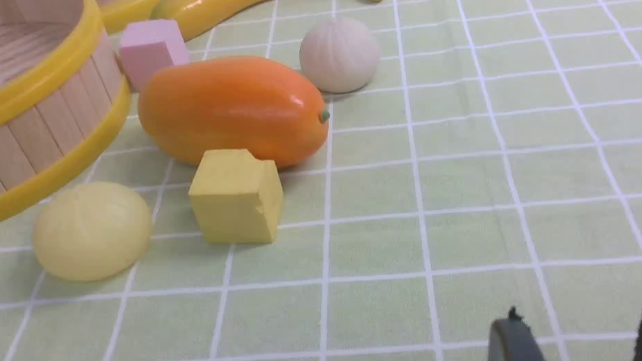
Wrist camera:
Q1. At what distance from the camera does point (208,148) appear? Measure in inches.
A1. 13.1in.

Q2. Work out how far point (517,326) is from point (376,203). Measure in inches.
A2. 8.5in.

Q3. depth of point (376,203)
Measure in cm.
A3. 31.8cm.

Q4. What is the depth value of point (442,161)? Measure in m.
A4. 0.335m.

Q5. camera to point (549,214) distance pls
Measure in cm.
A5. 29.6cm.

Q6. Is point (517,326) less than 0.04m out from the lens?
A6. No.

